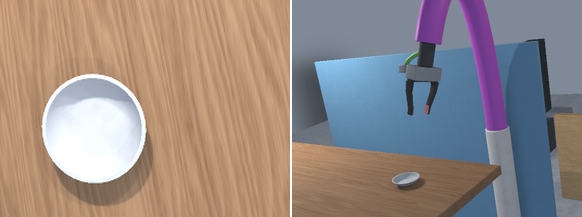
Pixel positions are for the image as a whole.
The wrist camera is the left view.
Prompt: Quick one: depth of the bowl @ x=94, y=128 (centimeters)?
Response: approx. 31.8 cm

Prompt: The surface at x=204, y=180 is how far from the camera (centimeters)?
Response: approx. 30.9 cm

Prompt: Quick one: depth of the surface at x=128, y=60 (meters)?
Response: approx. 0.314 m

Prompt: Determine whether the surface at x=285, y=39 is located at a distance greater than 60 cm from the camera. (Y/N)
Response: N

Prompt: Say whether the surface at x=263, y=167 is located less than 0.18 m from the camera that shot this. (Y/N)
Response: N

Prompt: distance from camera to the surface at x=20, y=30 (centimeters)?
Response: approx. 33.0 cm

